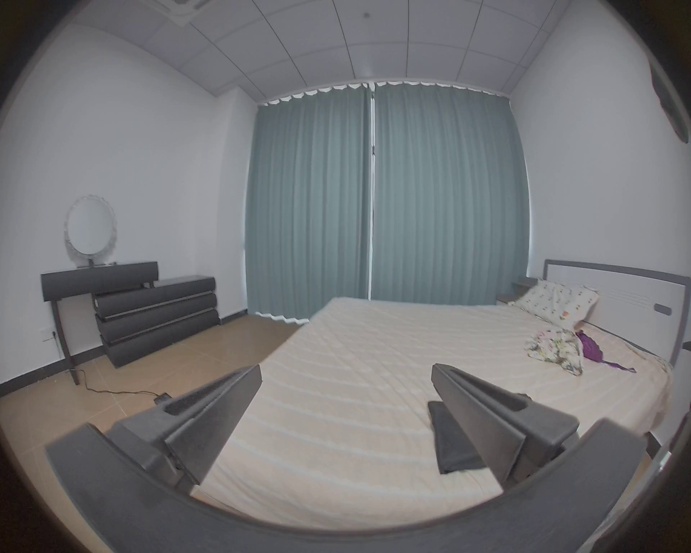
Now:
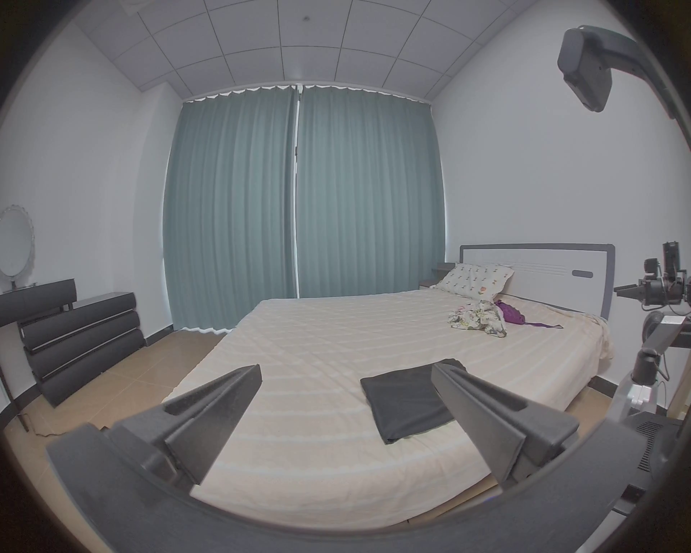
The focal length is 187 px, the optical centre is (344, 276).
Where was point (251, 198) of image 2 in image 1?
[329, 198]
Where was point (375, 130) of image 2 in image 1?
[454, 128]
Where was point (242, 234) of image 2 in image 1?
[320, 232]
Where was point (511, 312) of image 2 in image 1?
[591, 346]
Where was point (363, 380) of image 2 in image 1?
[431, 403]
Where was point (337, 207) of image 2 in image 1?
[415, 209]
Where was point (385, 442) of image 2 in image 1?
[441, 472]
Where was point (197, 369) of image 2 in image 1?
[268, 360]
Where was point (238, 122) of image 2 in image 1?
[314, 123]
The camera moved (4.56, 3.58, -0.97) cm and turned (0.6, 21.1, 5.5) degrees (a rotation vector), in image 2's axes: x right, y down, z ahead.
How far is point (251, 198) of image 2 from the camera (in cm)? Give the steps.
In image 1: (329, 198)
Lens distortion: too large to triangulate
Depth: about 171.8 cm
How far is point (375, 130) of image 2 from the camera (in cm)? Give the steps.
In image 1: (454, 128)
Lens distortion: too large to triangulate
Depth: about 185.3 cm
